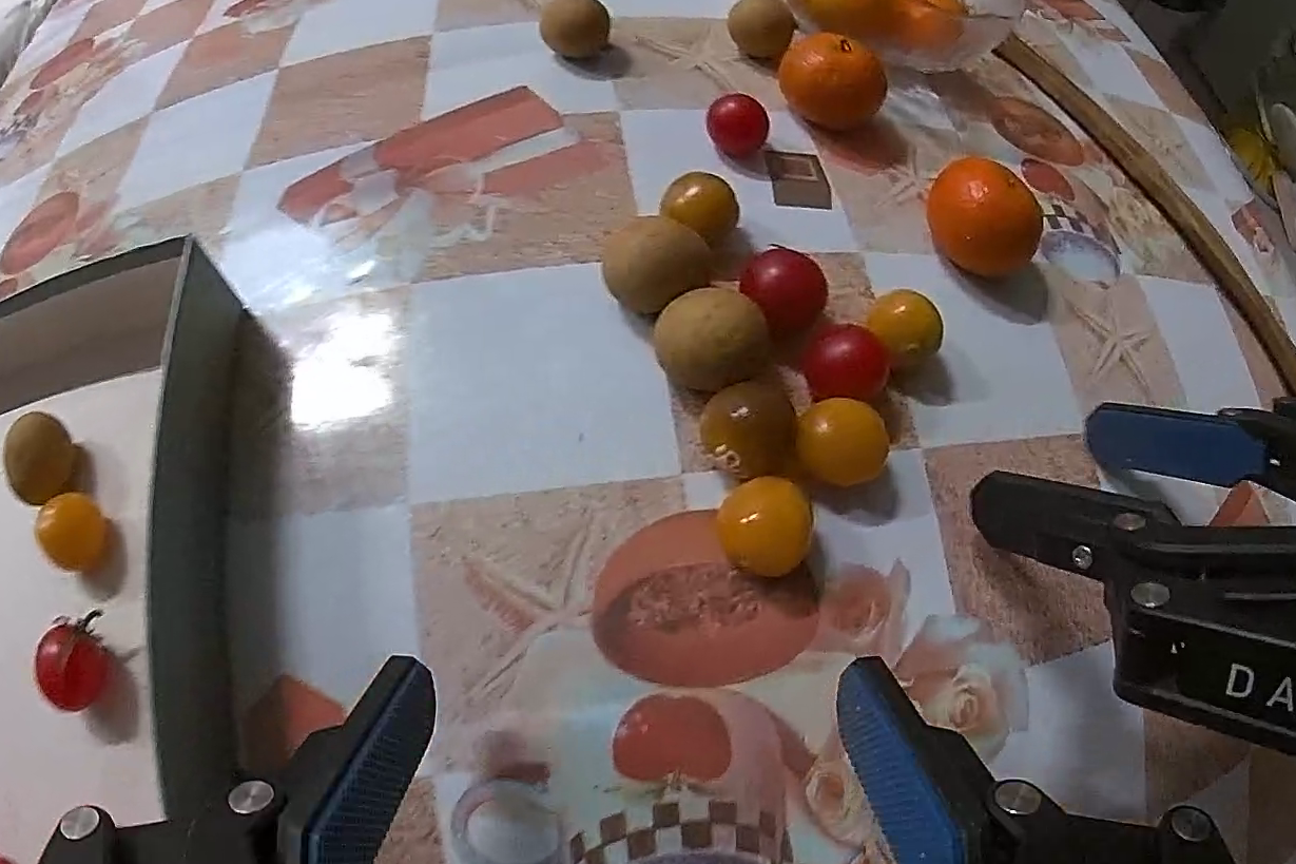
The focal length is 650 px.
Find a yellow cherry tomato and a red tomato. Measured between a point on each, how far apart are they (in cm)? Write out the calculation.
Yellow cherry tomato: at (766, 521), depth ≈ 13.4 cm
Red tomato: at (848, 360), depth ≈ 14.7 cm
Gap in the image plane ≈ 4.4 cm
Depth gap = 14.7 - 13.4 = 1.3 cm
Total distance = √(gap in the image plane² + depth gap²) = √(4.4² + 1.3²) = 4.6 cm
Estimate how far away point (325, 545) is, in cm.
14.4
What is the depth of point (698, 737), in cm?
13.7
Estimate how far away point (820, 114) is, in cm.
18.0
